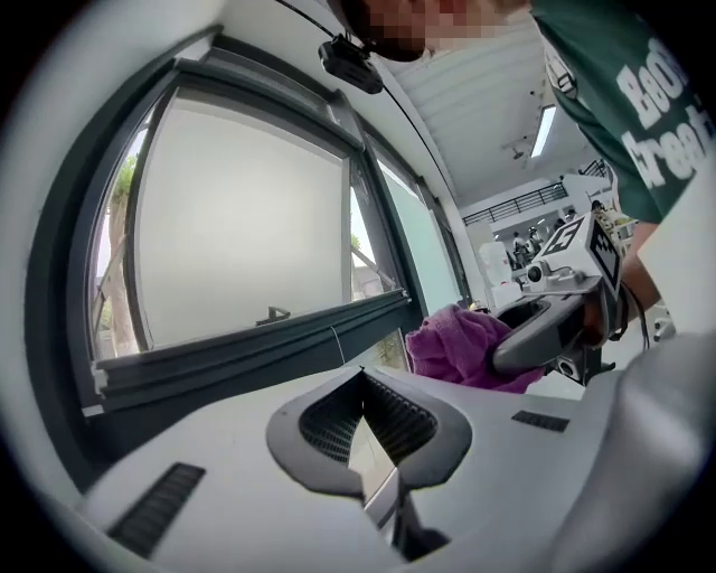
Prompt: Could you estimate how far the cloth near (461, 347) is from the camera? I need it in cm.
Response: 10.0 centimeters

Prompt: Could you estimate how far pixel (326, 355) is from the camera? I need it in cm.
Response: 32.5 centimeters

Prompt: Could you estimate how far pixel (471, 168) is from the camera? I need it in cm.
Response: 243.0 centimeters

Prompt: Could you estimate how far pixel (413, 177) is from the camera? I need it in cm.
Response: 223.2 centimeters

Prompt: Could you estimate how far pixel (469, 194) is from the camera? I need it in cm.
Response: 333.8 centimeters

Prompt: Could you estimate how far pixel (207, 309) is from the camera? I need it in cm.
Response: 30.9 centimeters

